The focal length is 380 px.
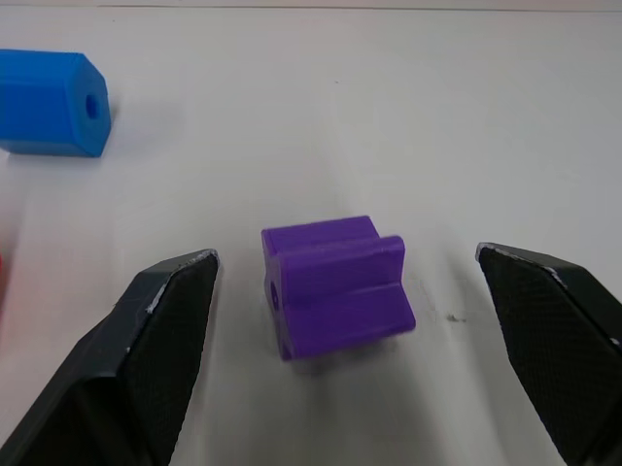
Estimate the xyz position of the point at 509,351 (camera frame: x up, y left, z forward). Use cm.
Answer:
(-3.0, -4.8, 9.1)

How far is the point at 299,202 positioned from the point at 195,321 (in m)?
0.06

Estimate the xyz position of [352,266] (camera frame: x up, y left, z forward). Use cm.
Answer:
(-0.8, -0.9, 8.5)

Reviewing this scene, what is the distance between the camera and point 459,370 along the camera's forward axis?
0.324 ft

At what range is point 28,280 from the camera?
0.10 metres

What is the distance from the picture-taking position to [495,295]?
97mm

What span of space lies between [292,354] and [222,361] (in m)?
0.02

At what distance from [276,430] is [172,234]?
6.2cm

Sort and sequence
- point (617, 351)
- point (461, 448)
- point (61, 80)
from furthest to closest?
1. point (61, 80)
2. point (461, 448)
3. point (617, 351)

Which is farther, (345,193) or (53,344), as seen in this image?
(345,193)

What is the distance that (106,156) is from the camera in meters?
0.13

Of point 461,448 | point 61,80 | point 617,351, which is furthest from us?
point 61,80

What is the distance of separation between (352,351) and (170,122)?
0.351 feet

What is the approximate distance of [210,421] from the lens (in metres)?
0.08

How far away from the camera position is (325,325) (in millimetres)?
83

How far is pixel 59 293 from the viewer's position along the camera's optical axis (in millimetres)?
98

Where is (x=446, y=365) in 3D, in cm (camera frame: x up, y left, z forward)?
(-3.6, -3.6, 9.9)

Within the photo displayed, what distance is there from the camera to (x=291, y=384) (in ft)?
0.30

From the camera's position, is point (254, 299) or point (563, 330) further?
point (254, 299)

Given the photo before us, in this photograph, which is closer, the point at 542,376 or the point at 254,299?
the point at 542,376

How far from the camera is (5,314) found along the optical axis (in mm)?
93
